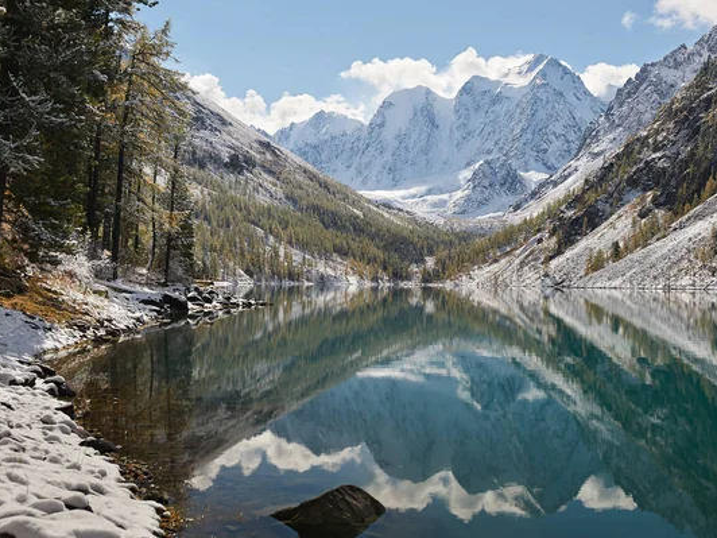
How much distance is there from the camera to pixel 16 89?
22.2 metres

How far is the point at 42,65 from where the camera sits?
2265cm

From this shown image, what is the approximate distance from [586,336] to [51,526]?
46.3 m

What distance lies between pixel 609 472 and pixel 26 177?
2550 cm

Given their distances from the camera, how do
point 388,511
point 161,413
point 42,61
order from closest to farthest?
point 388,511 < point 161,413 < point 42,61

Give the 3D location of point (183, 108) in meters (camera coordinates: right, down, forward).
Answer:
(-13.52, -12.43, 44.11)

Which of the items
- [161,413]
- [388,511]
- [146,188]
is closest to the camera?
[388,511]

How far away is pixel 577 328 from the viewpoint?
178 ft

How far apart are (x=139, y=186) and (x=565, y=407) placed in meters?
38.6

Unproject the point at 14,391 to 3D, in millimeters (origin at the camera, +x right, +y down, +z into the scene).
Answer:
(-9131, 3255, 15171)

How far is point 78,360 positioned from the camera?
2444cm

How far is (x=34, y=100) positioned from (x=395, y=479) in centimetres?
1906

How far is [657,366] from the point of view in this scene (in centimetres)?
3237

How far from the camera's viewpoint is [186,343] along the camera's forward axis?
114 ft

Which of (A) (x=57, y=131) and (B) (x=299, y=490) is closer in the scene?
(B) (x=299, y=490)

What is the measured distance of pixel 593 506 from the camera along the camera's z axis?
1316 centimetres

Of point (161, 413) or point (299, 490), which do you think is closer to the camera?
point (299, 490)

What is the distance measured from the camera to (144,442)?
1497cm

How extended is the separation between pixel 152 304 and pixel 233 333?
7.90 metres

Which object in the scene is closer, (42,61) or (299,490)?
(299,490)

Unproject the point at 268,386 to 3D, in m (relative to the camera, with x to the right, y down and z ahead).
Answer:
(-4.10, 5.38, 26.01)

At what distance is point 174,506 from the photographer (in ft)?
36.8

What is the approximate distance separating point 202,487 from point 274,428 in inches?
251
